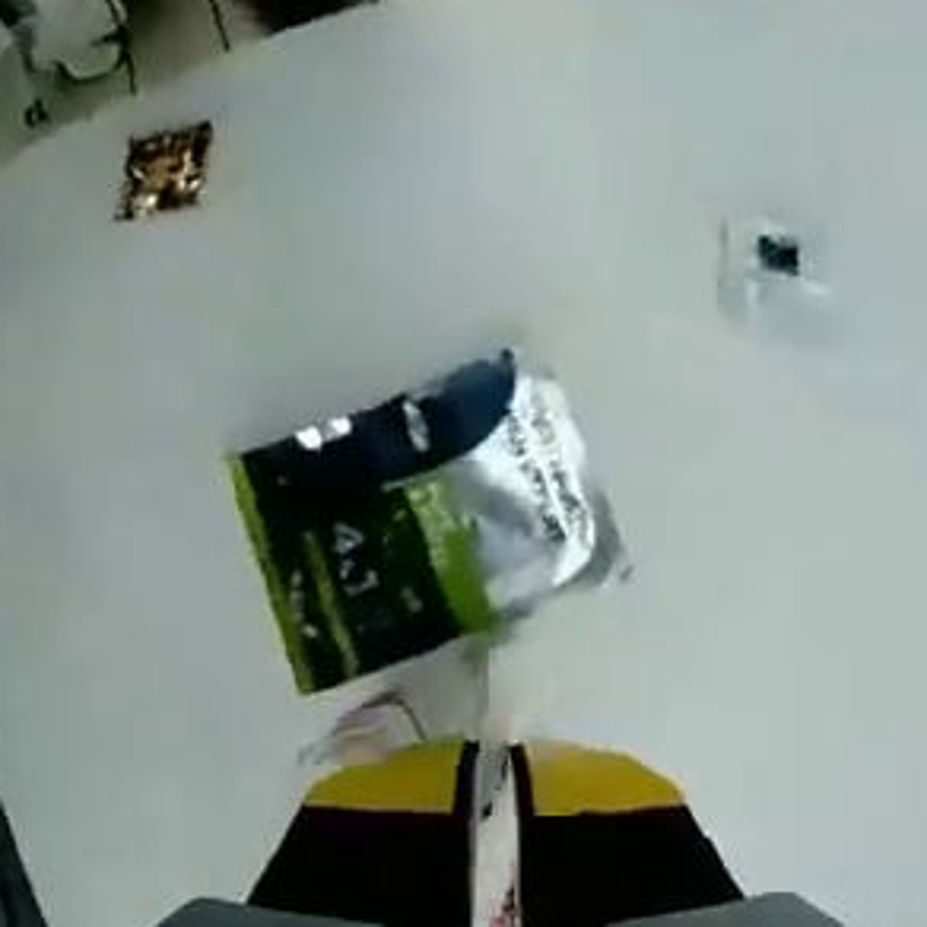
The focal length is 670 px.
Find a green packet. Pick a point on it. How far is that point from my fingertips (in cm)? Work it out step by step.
Where the fingertips would meet: at (550, 721), depth ≈ 12.8 cm
Green packet: at (414, 522), depth ≈ 29.3 cm
Forward = object depth - fingertip depth = 29.3 - 12.8 = 16.5 cm
Right of the fingertips ≈ -4.6 cm
Down from the fingertips ≈ -2.2 cm
Distance = sqrt(forward^2 + right^2 + down^2) = sqrt(16.5^2 + (-4.6)^2 + (-2.2)^2) = 17.3 cm
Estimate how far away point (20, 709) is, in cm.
28.6
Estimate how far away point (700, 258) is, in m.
0.315
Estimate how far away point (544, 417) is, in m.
0.302
